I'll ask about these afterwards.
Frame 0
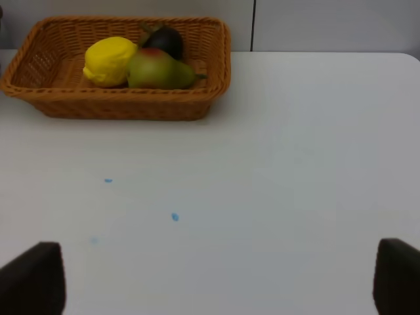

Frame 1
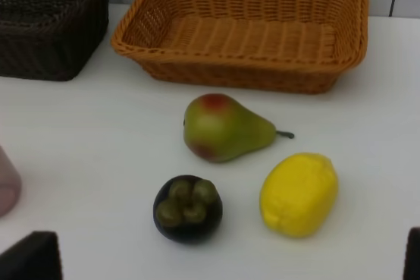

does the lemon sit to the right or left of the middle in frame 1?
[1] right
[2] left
1

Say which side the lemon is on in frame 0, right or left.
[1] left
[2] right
1

